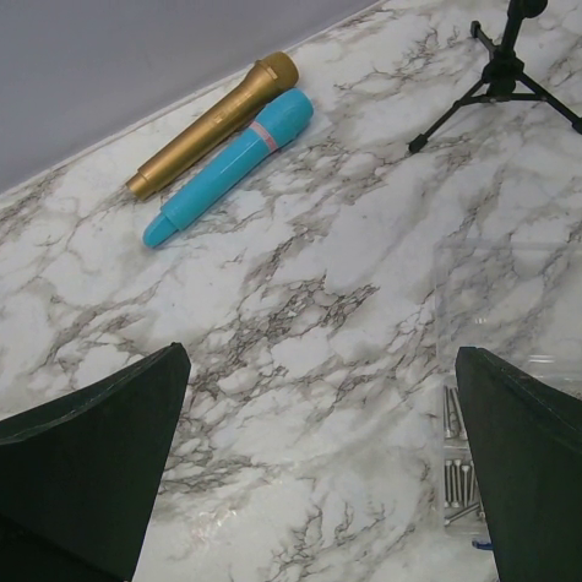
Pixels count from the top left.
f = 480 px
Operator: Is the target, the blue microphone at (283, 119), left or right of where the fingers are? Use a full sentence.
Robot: With the gripper as reference, the blue microphone at (283, 119) sits to the left.
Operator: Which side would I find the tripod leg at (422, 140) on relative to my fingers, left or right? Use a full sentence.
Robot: From the hand's current position, the tripod leg at (422, 140) is to the right.
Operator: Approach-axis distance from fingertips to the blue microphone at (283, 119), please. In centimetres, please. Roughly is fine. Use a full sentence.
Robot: Only counting the approach direction, the blue microphone at (283, 119) is forward of the fingertip plane by 40 centimetres.
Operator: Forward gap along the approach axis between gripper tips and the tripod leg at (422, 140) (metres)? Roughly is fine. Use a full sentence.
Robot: Depth-wise, along the approach, the tripod leg at (422, 140) lies in front of the fingers by 0.39 metres.
